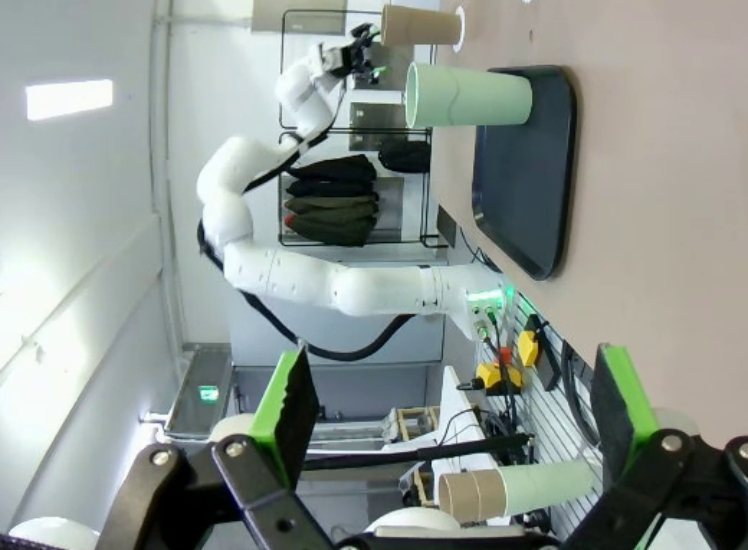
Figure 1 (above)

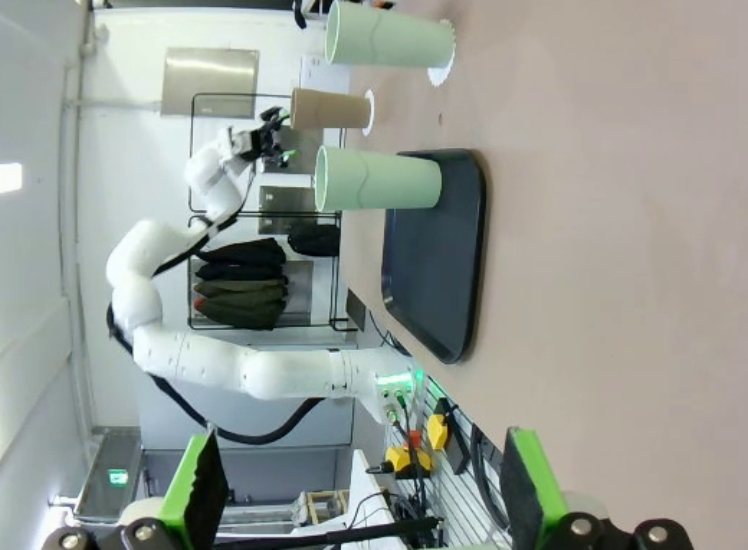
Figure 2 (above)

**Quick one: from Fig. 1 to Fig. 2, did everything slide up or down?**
down

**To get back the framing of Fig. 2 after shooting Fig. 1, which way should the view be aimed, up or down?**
up

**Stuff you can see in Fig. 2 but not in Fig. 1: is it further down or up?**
up

